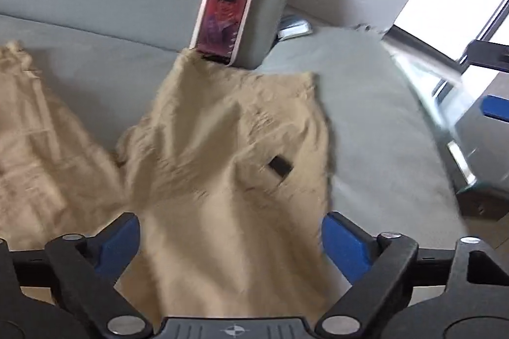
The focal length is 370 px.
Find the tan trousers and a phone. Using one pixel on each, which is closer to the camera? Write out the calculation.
Tan trousers: pixel (230, 232), depth ~ 36.9 cm
Phone: pixel (216, 39), depth ~ 66.1 cm
Comparison: 36.9 < 66.1
Closer: tan trousers
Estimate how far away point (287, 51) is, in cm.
69.5
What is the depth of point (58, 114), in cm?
40.3
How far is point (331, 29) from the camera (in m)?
0.764
